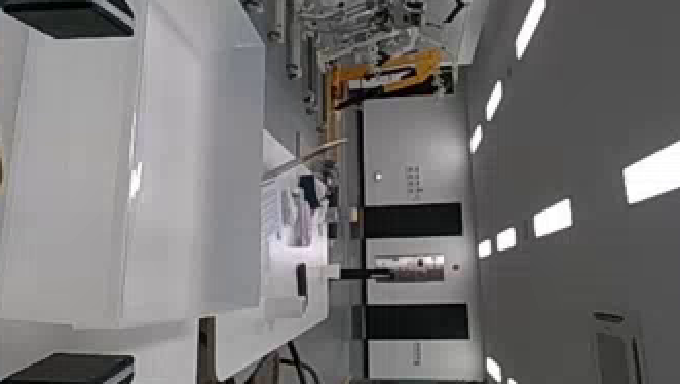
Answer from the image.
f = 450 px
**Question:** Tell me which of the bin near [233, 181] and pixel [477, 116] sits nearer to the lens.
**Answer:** The bin near [233, 181].

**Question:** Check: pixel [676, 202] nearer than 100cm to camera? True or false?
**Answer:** False.

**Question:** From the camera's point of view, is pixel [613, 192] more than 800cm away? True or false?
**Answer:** False.

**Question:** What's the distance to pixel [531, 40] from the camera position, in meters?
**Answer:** Around 5.65m.

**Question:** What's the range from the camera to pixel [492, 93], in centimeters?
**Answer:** Around 804cm.

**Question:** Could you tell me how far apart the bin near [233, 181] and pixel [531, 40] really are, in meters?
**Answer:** Around 6.03m.

